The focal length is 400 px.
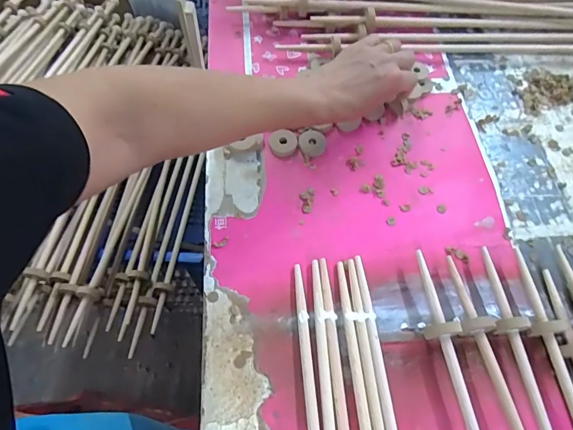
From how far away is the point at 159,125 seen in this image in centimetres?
31.2

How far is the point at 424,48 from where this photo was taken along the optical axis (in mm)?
573

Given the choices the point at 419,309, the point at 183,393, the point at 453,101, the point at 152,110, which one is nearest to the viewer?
the point at 152,110

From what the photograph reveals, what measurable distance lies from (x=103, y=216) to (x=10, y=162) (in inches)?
19.87

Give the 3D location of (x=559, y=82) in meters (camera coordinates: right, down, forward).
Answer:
(0.390, -0.190, 0.558)

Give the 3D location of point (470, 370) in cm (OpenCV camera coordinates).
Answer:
(18.0, 15.2, 39.1)

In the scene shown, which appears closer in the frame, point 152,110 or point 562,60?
point 152,110

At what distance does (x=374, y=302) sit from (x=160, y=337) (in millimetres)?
761

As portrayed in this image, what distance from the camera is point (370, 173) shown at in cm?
48.4

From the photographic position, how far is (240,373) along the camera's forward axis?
38.2cm

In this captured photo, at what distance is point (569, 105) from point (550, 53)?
98 mm

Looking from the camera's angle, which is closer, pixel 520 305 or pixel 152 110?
pixel 152 110

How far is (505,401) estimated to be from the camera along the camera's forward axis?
0.380 m

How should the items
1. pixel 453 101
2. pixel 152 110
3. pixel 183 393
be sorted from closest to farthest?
1. pixel 152 110
2. pixel 453 101
3. pixel 183 393

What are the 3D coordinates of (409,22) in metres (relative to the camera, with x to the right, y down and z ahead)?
(0.181, -0.282, 0.576)

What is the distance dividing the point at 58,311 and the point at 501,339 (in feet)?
1.976

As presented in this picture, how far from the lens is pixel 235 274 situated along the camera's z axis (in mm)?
425

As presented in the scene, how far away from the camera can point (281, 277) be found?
0.423 m

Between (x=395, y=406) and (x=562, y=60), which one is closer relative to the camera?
(x=395, y=406)

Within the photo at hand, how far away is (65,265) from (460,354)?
583mm

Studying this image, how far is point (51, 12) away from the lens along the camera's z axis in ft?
2.688

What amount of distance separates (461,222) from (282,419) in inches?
11.38

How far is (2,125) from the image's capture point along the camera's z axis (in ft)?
0.699
